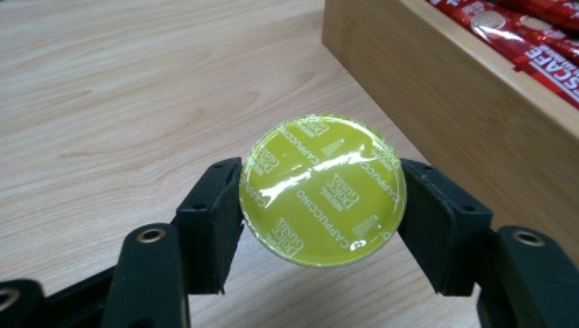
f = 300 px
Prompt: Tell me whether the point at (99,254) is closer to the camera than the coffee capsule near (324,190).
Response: no

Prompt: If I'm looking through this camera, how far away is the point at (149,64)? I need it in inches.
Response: 9.7 inches

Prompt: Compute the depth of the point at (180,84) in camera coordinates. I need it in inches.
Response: 9.2 inches

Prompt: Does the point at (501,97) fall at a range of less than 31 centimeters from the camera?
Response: yes

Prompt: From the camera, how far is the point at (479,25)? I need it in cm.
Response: 14.8 centimeters

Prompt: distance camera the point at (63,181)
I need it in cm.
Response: 18.7 centimeters

